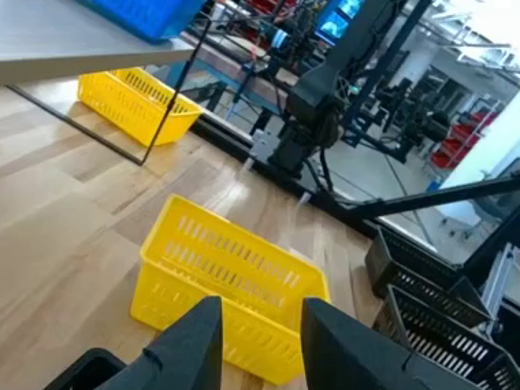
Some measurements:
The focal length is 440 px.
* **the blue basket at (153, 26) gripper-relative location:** Left 73 millimeters, up 98 millimeters and forward 302 millimeters
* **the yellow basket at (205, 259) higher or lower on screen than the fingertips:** Higher
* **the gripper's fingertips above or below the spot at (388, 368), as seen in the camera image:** Above
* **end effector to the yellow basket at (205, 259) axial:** 275 millimeters
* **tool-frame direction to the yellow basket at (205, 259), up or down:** Down
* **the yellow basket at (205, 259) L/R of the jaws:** Left
